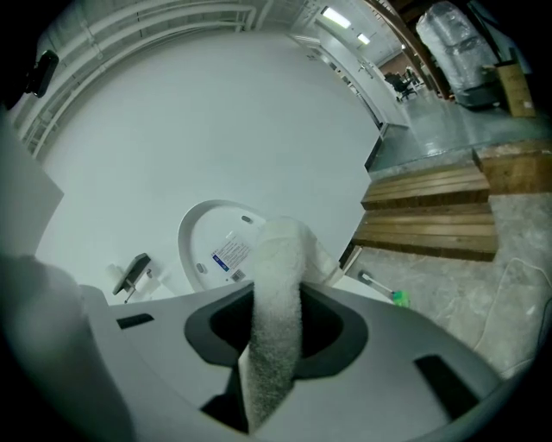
viewer distance to the surface at (372, 208): 39.5 inches.
closer: the pale terry cloth near (279, 249) or the surface at (272, 145): The pale terry cloth near (279, 249).
range to the surface at (291, 172): 31.0 inches.
the surface at (316, 230) z-depth: 33.6 inches.
